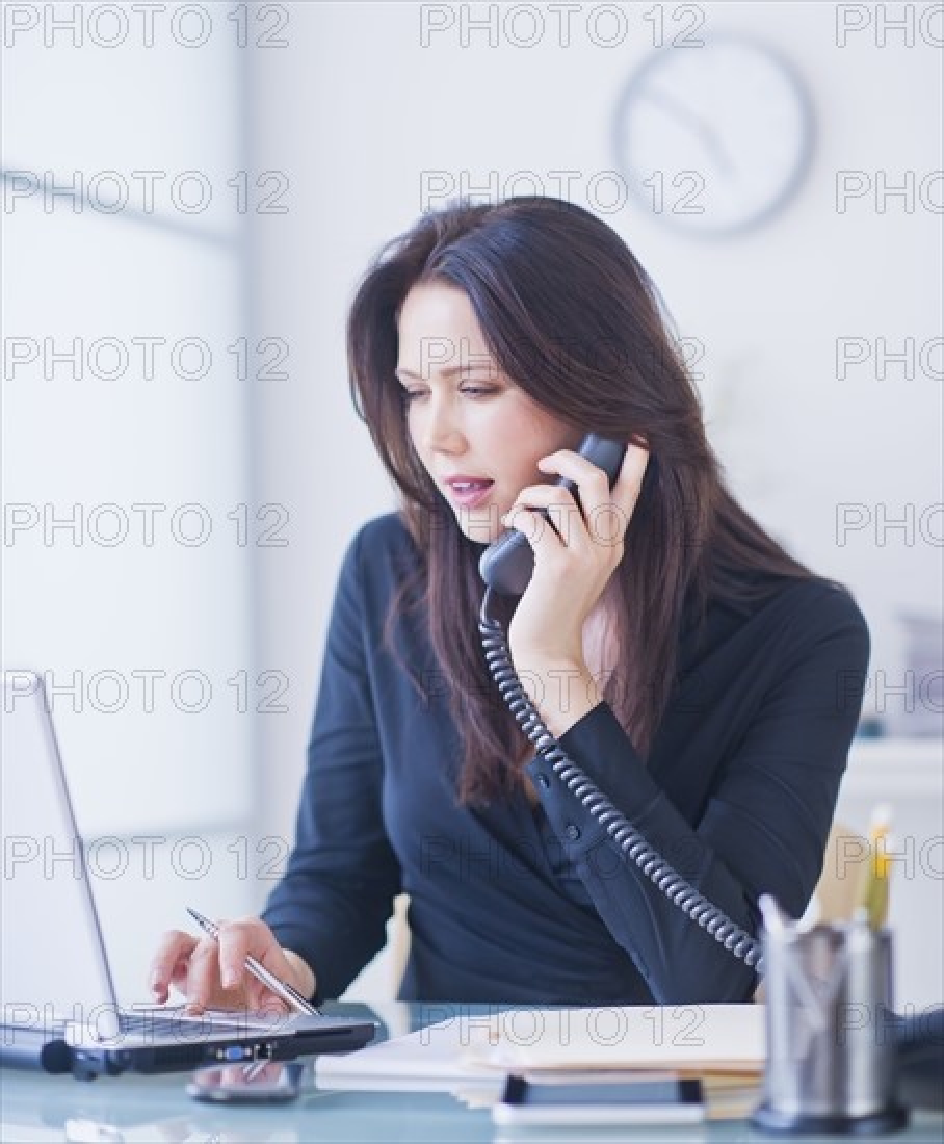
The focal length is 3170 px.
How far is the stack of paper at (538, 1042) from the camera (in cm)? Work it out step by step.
Opposite edges: (318, 1058), (764, 1036)
Actual size across the line of sight ~ 31.4 cm
Size in pixels = sqrt((764 - 318)**2 + (1058 - 1036)**2) = 447 px
Depth = focal length * actual size / size in pixels = 3170 * 31.4 / 447 = 222.7 cm
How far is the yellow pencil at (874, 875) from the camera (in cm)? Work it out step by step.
Opposite edges: (883, 807), (872, 926)
Actual size across the line of sight ~ 7.8 cm
Size in pixels = sqrt((883 - 872)**2 + (926 - 807)**2) = 120 px
Depth = focal length * actual size / size in pixels = 3170 * 7.8 / 120 = 206.1 cm
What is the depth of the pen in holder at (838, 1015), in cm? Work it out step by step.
Opposite edges: (836, 924), (830, 1133)
Actual size across the line of sight ~ 13.5 cm
Size in pixels = sqrt((836 - 830)**2 + (1133 - 924)**2) = 209 px
Depth = focal length * actual size / size in pixels = 3170 * 13.5 / 209 = 204.8 cm
